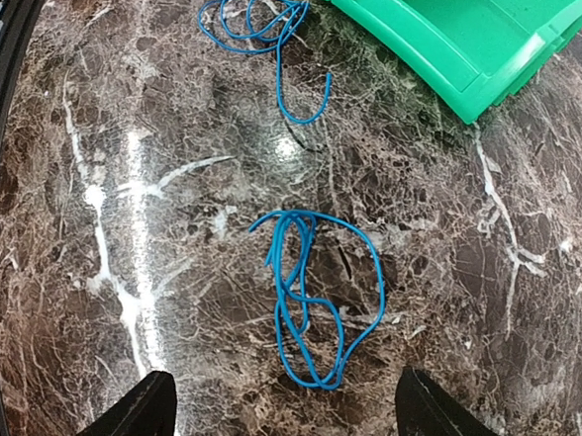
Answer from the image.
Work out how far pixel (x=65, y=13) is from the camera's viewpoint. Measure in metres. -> Roughly 0.234 metres from the viewpoint.
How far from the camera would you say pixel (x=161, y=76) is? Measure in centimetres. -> 20.4 centimetres from the camera.
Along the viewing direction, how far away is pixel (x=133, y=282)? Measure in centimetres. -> It's roughly 16.5 centimetres from the lens.
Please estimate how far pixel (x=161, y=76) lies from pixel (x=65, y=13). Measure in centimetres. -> Best guess: 16.6 centimetres.
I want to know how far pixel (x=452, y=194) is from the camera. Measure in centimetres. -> 18.0 centimetres.
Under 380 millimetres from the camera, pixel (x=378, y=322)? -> yes
